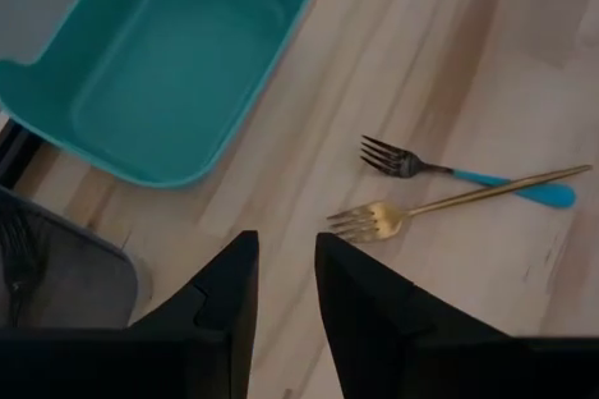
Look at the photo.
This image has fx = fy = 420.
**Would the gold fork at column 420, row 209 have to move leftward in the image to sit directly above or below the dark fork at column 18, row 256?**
yes

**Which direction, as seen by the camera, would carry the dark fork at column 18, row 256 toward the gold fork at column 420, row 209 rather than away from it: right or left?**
right

